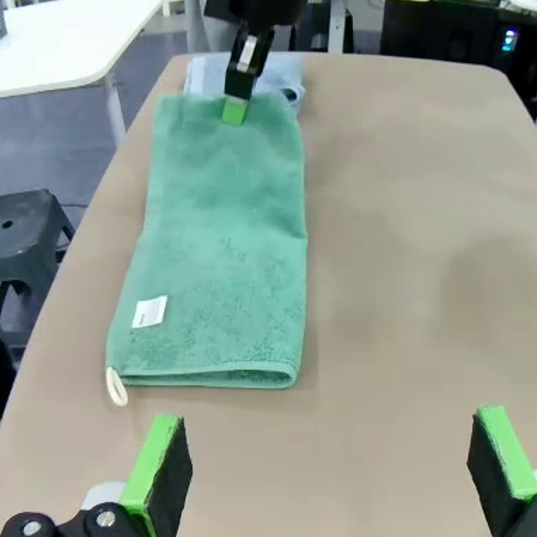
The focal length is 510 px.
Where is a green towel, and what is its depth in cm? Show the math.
Pixel: (222, 241)
Opposite edges: (139, 238), (305, 242)
Size in the image = sqrt((305 - 139)^2 + (242 - 238)^2) = 166 px
True size: about 17.1 cm
Depth = focal length * true size / size in the image = 510 * 17.1 / 166 = 52.5 cm
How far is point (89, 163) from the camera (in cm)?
208.7
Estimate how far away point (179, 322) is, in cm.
44.3
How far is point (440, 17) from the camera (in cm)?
162.7
